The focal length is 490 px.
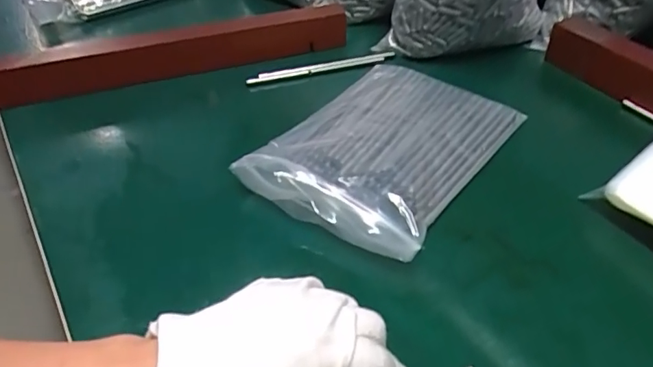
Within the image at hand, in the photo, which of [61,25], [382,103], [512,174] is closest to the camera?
[512,174]

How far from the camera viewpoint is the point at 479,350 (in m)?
0.291

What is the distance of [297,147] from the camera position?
1.197ft

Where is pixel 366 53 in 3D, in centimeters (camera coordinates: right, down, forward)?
(4.0, -13.0, 49.0)

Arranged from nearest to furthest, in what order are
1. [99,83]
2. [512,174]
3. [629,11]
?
[512,174] < [629,11] < [99,83]

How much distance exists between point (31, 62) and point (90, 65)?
48 mm

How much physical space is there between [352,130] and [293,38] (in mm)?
182

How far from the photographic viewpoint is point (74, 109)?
1.542 ft

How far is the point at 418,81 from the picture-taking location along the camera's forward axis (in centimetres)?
42.2

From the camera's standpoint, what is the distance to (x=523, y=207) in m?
0.340

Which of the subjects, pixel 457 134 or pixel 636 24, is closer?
pixel 457 134

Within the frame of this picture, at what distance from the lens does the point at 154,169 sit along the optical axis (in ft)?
1.241

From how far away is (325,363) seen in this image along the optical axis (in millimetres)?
190

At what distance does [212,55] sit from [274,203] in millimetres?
221

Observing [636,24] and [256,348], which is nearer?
[256,348]

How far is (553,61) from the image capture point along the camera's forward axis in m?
0.466

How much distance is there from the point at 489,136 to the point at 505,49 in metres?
0.159

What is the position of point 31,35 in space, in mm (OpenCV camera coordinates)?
(-323, -163, 541)

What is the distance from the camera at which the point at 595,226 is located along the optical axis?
1.091 feet

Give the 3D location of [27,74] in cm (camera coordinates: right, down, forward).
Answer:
(-27.5, -10.1, 45.4)

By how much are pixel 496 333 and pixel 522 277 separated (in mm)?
38

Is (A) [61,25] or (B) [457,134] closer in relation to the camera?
(B) [457,134]

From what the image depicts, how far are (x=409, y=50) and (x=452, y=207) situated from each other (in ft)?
0.693
